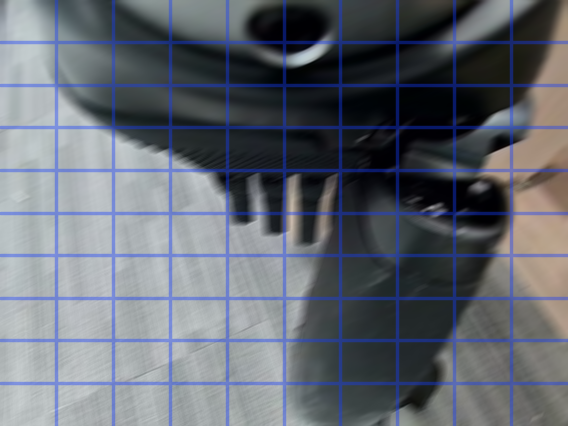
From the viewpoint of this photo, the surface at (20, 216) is 78 centimetres away.
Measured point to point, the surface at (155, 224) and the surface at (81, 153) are 40 centimetres apart.
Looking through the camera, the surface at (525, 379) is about 50 centimetres away.
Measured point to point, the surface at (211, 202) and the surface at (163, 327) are 32 centimetres apart.
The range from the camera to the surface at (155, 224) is 71 centimetres.
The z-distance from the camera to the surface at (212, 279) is 64 centimetres.
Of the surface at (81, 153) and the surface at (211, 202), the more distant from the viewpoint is the surface at (81, 153).
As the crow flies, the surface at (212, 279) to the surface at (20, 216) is 64 centimetres.
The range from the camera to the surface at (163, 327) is 61 centimetres.
